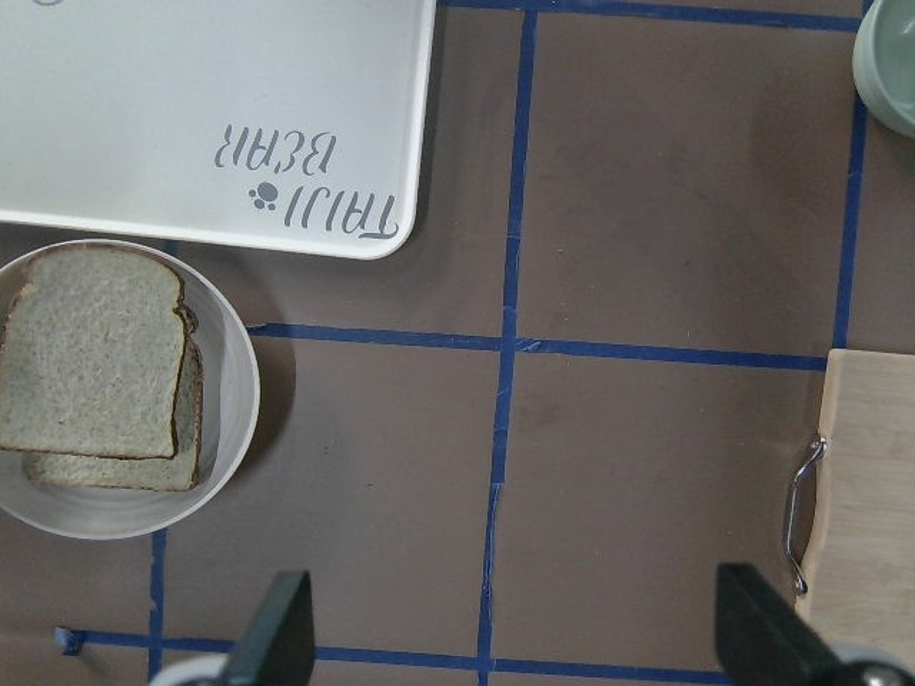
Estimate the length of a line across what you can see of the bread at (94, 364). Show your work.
True size ~ 13.8 cm
Edge pixels: (89, 454), (102, 244)
Size in the image = sqrt((102 - 89)**2 + (454 - 244)**2) = 210 px
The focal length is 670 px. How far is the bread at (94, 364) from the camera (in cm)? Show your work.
Distance from the camera = focal length * true size / size in the image = 670 * 13.8 / 210 = 44.0 cm
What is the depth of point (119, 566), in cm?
48.5
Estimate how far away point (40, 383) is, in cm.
43.2
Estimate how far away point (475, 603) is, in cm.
48.7
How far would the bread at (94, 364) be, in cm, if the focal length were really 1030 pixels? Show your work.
Distance from the camera = focal length * true size / size in the image = 1030 * 13.8 / 210 = 67.7 cm
